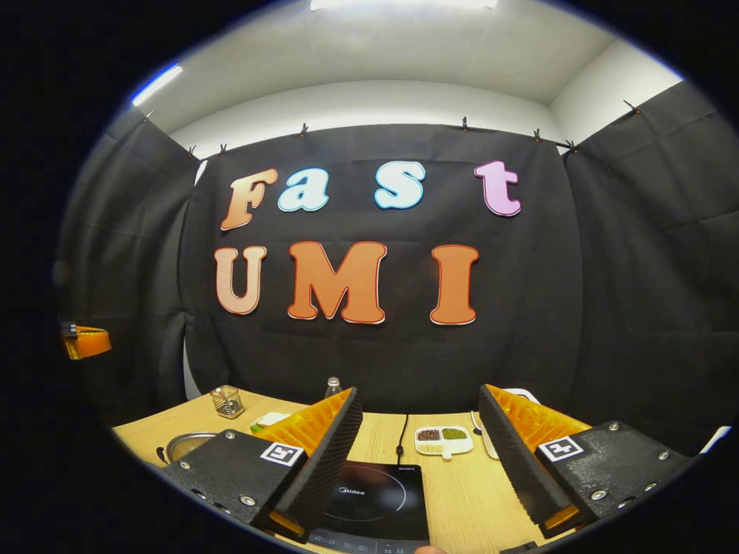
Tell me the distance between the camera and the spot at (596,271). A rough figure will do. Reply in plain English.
The z-distance from the camera to the spot at (596,271) is 64cm.
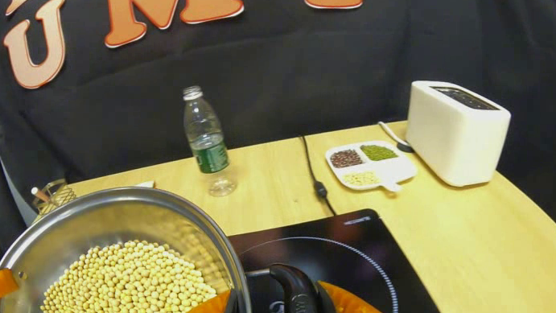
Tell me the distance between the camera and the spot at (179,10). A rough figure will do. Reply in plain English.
The z-distance from the camera to the spot at (179,10) is 48cm.
